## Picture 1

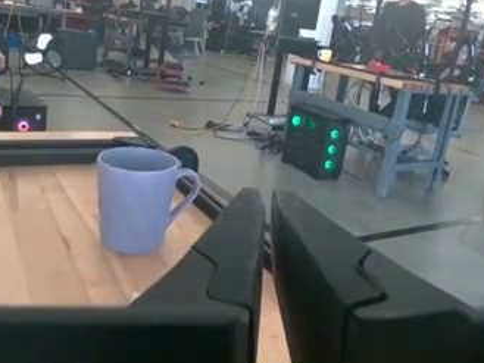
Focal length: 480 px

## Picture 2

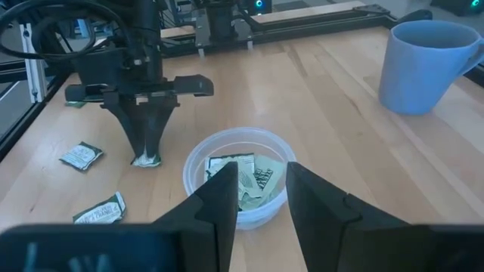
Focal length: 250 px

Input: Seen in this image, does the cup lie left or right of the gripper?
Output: right
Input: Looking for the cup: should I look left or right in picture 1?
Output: left
